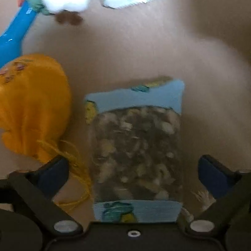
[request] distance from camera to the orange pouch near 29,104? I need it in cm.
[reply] 17 centimetres
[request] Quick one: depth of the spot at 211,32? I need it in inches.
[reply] 8 inches
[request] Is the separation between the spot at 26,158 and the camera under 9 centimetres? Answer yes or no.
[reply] no
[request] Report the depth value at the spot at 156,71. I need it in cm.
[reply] 21 centimetres
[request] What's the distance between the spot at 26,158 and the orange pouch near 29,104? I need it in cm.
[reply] 8 centimetres
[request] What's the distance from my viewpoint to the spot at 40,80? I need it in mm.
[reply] 176 millimetres
